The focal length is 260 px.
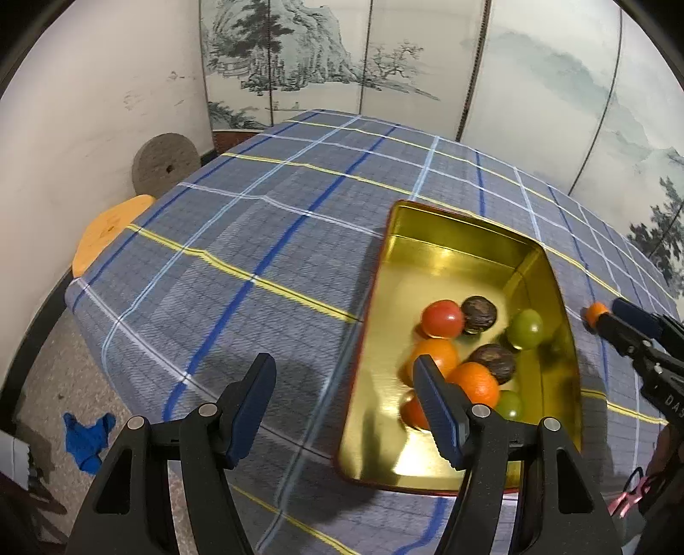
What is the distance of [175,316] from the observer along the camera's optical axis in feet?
0.658

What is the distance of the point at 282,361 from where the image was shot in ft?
0.611

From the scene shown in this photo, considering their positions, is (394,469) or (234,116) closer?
(394,469)

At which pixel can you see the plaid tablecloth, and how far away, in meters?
(257,239), 0.264 meters

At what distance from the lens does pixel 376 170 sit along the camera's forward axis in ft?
1.233

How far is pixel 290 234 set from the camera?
271 mm

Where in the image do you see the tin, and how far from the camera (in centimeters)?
[552,299], 19.1 centimeters

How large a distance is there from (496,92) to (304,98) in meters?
0.879

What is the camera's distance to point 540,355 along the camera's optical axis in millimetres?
191

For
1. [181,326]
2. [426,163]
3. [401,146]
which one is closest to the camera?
[181,326]

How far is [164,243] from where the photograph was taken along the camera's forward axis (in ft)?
0.838

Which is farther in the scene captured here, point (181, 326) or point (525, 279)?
point (525, 279)

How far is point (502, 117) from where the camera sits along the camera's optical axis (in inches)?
24.63

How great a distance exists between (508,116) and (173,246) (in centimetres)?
99.4

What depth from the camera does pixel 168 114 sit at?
1018mm

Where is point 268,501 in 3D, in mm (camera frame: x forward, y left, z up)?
(123, 47, -137)

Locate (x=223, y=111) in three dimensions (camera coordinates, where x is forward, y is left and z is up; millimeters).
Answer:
(1207, 719, 1075)

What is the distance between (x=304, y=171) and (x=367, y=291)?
23.3 centimetres

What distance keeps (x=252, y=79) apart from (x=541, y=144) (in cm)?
137.5
